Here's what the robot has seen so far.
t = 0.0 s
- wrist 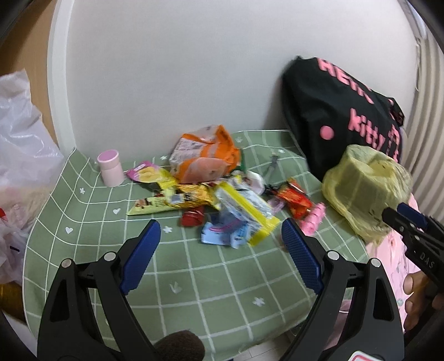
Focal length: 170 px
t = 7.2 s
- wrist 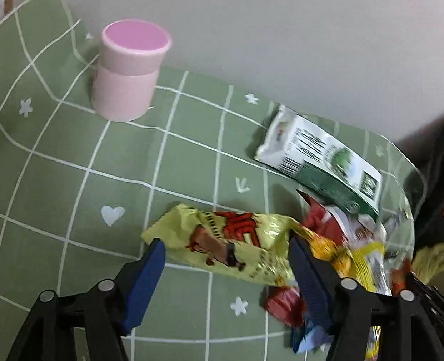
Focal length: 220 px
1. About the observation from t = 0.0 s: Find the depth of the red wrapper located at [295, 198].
309 mm
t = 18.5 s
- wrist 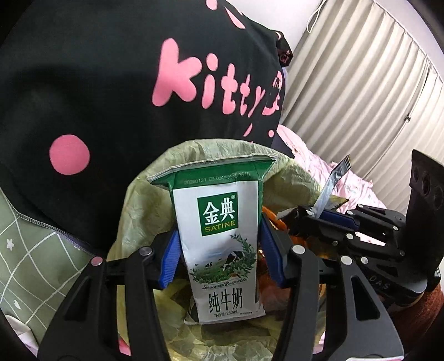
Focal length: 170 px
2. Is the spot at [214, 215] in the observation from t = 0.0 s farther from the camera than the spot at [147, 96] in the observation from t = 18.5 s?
Yes
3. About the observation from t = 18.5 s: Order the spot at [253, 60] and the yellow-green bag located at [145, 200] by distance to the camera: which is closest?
The yellow-green bag located at [145, 200]
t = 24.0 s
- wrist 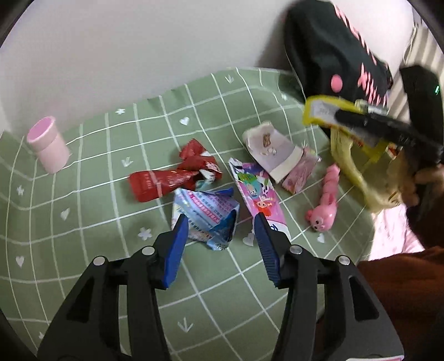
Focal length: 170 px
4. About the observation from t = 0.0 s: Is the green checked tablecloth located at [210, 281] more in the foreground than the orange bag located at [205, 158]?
Yes
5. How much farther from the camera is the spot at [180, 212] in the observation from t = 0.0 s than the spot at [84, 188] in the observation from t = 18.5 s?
162 mm
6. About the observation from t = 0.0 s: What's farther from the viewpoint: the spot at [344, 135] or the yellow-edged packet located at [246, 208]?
The spot at [344, 135]
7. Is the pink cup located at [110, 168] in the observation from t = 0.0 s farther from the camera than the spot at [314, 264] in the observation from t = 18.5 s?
Yes
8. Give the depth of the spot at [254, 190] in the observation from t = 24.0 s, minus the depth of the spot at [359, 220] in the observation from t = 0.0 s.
-61 mm
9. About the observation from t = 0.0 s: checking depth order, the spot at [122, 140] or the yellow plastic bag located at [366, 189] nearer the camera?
The yellow plastic bag located at [366, 189]
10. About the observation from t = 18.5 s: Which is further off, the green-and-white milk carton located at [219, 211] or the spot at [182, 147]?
The spot at [182, 147]
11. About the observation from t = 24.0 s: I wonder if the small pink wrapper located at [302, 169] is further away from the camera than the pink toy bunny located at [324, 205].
Yes
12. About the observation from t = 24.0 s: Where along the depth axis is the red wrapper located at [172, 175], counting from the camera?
179 mm
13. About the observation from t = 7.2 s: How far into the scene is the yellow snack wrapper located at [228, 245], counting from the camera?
120 mm
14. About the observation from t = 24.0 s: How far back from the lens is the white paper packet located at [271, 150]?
244 mm
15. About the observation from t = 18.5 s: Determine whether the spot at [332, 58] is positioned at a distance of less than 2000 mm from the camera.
Yes
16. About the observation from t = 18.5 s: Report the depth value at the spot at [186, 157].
152 mm
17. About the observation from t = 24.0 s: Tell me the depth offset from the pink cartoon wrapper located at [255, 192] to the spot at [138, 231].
-36 mm
